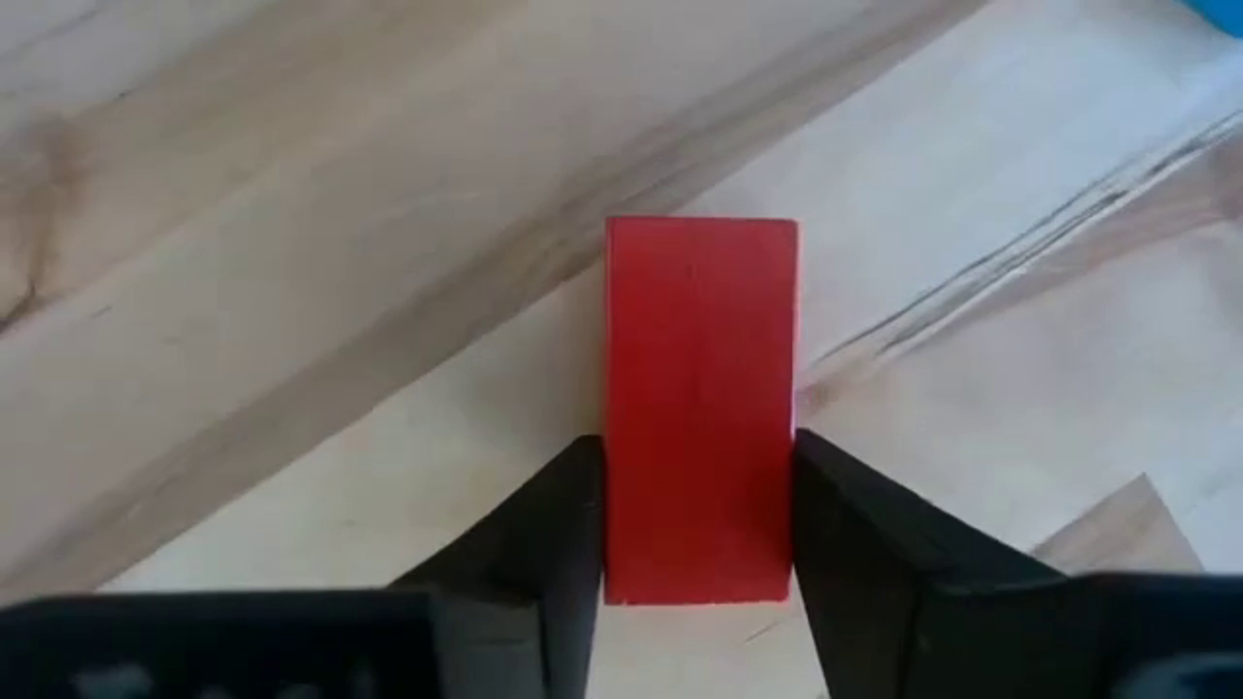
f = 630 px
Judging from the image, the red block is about 57 millimetres long.
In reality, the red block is 27 millimetres wide.
